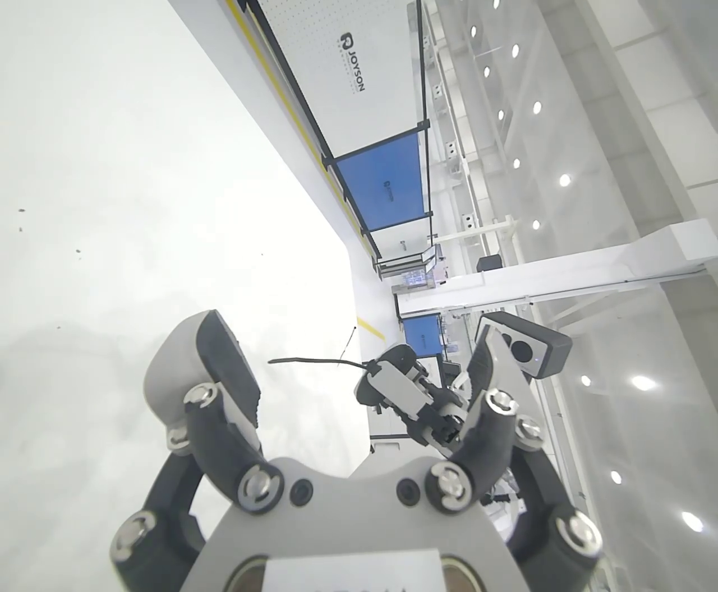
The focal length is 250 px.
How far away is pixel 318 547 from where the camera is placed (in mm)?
50

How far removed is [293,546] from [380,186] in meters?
2.497

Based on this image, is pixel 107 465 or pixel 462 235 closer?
pixel 107 465

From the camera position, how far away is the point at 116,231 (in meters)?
0.175

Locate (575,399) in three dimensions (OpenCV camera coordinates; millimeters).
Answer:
(3312, 1460, 3668)

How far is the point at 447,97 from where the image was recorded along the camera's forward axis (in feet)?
14.491

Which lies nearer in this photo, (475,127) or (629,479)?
(629,479)

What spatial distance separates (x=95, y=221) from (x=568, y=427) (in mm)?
5355

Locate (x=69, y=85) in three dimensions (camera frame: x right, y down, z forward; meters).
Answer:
(-0.179, -0.137, 0.159)

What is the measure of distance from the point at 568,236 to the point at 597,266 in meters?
0.953

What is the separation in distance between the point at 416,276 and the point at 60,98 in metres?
3.627

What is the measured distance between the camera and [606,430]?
3230mm

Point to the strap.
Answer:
(323, 360)

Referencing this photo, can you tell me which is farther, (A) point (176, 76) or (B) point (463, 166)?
(B) point (463, 166)

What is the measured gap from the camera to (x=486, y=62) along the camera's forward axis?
436.0 centimetres

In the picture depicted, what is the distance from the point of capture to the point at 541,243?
12.658 ft

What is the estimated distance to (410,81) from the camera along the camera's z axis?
1.546 m

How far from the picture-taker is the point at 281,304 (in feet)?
1.241
